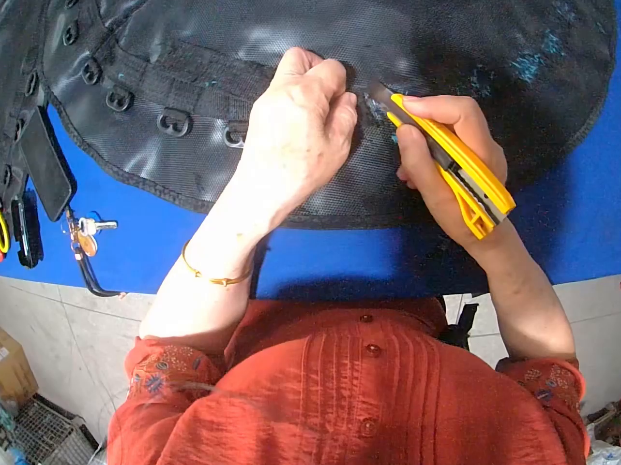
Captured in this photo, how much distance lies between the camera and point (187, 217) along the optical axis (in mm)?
282

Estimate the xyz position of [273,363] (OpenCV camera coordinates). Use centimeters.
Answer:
(-2.8, 9.5, 20.0)

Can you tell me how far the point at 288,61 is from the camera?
205 mm

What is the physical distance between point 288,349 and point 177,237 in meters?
0.17

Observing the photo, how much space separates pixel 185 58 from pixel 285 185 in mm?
183

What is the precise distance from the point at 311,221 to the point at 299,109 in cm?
11.9

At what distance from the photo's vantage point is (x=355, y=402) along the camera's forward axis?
0.592 ft

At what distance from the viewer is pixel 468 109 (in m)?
0.16

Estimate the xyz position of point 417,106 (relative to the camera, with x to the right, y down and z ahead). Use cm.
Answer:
(7.5, -9.1, 18.9)

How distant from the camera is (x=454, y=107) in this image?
168 millimetres

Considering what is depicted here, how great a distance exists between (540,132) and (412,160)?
0.599ft

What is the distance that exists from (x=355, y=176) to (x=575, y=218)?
0.884ft

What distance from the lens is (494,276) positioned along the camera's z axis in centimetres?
23.6

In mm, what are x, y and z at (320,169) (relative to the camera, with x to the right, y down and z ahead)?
(7, -43, 200)

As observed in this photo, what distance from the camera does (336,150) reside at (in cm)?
20.5

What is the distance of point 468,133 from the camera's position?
0.558 feet

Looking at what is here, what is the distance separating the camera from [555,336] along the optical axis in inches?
8.87

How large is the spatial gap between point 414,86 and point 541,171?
0.17 m
